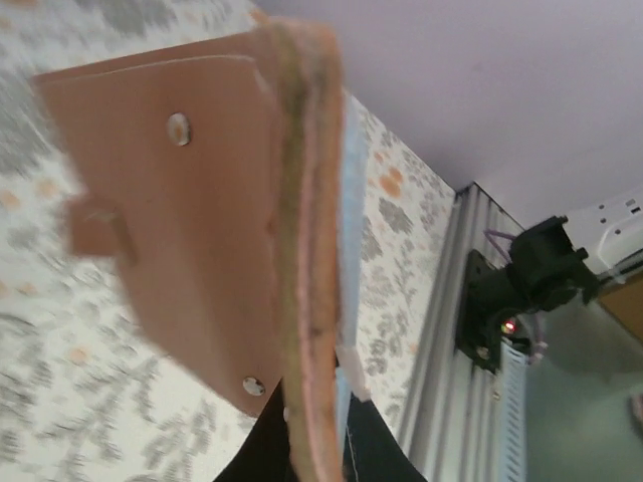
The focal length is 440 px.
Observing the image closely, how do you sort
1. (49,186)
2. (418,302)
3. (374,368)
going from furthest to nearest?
(418,302)
(374,368)
(49,186)

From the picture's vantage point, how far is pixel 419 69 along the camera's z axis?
749 mm

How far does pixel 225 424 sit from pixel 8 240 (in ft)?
0.637

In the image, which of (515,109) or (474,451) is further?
(515,109)

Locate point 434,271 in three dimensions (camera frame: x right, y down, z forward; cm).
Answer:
(15.0, 4.1, 58.1)

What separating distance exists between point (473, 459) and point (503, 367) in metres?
0.150

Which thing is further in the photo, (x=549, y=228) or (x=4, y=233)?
(x=549, y=228)

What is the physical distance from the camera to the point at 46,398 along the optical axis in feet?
0.826

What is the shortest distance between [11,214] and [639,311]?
3.303ft

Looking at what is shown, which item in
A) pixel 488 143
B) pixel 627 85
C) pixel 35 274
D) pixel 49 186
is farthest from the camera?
pixel 488 143

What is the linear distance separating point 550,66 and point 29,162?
71.7 cm

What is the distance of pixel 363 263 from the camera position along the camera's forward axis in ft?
1.642

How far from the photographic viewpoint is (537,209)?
82.3 cm

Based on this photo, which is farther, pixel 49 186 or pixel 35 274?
pixel 49 186

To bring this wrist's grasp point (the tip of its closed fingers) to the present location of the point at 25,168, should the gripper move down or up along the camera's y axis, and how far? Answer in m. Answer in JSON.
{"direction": "up", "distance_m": 0.089}

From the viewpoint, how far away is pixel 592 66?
66.6 cm

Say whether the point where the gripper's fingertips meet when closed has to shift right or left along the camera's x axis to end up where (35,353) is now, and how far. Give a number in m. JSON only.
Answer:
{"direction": "left", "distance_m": 0.175}

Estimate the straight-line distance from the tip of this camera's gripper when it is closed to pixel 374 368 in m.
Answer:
0.342

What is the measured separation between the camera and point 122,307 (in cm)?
30.7

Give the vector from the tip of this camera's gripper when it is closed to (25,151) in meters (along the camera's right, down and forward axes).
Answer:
(-0.229, -0.104, 0.233)

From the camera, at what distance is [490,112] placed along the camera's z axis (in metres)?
0.752

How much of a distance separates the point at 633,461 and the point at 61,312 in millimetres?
738

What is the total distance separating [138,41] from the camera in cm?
47.9

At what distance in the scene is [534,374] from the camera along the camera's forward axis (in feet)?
1.908

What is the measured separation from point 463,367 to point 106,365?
381 mm

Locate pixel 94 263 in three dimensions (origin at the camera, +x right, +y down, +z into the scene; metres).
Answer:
(-0.165, 0.016, 0.313)

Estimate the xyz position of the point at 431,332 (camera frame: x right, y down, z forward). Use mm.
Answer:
(127, 106, 505)
